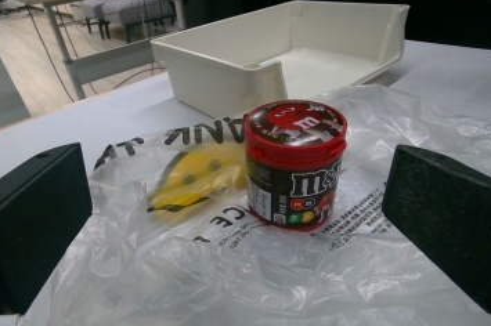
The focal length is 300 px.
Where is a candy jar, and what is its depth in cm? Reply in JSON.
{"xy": [296, 163], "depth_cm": 17.6}
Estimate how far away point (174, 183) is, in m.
0.250
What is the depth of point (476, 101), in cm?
34.0
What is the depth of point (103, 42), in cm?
272.7
